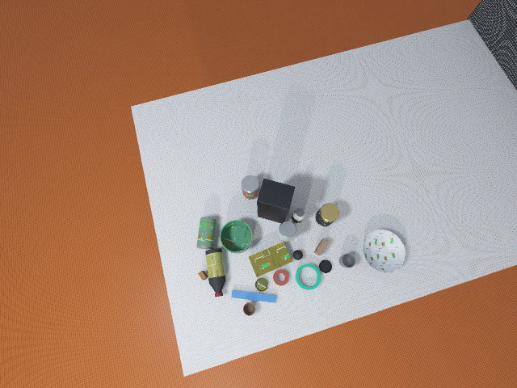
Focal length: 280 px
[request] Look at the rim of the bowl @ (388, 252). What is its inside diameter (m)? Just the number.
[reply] 0.163
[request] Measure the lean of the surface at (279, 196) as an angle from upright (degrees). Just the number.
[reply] 90
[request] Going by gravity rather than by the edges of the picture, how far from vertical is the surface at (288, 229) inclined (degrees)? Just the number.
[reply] 90
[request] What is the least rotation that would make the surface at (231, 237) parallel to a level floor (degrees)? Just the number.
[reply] 0
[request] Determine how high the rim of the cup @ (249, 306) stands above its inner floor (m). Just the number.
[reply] 0.035
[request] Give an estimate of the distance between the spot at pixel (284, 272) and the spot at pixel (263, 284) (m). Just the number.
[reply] 0.095
